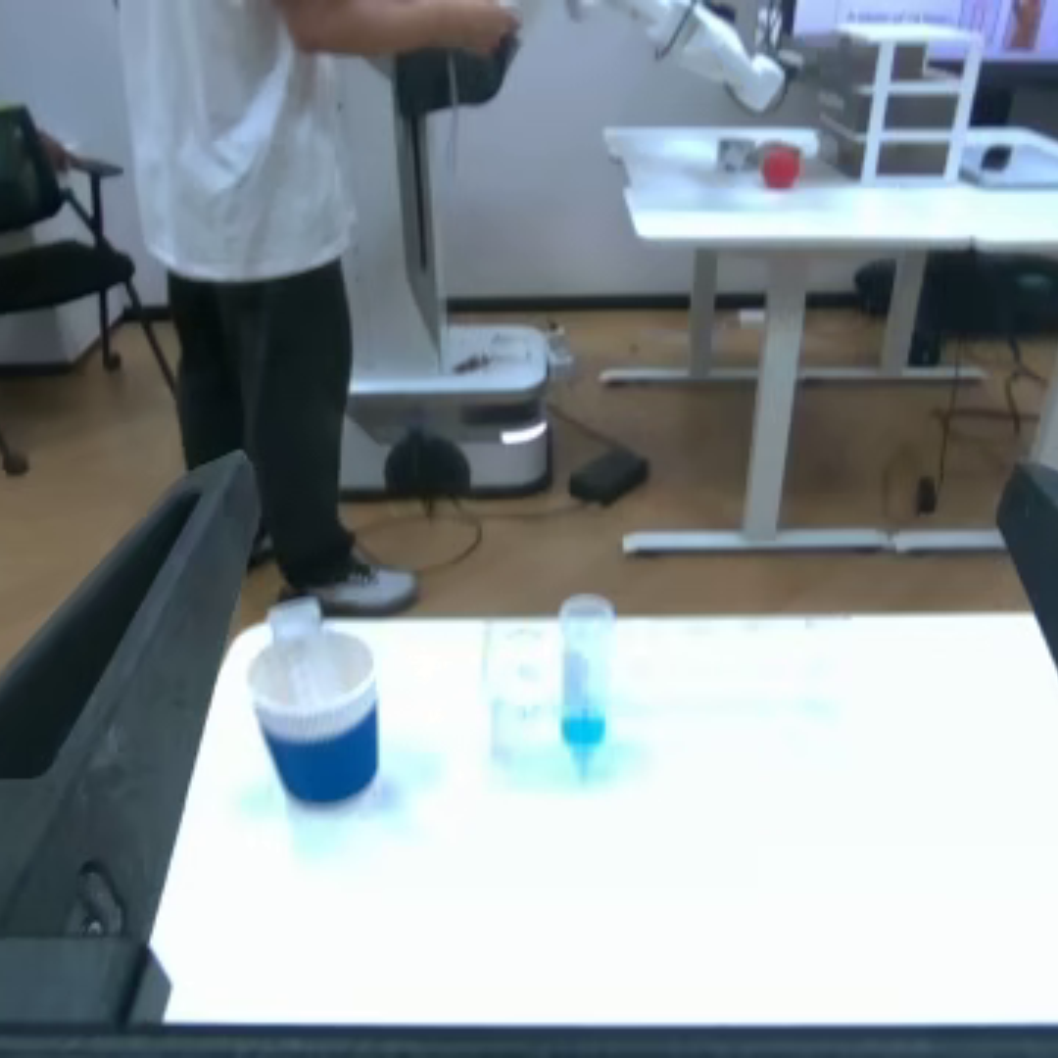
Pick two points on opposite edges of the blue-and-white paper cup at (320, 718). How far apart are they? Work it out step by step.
Actual size ≈ 6.4 cm
Edges: (262, 730), (377, 707)
Size in the image = sqrt((377 - 262)^2 + (730 - 707)^2) = 117 px
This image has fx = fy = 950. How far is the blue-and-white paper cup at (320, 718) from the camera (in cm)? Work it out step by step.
Distance = focal length * actual size / size in the image = 950 * 6.4 / 117 = 52.0 cm
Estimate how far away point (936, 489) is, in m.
2.267
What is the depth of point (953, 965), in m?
0.481
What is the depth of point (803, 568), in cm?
204.3
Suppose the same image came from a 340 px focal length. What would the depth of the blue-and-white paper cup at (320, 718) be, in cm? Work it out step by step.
Distance = focal length * actual size / size in the image = 340 * 6.4 / 117 = 18.6 cm
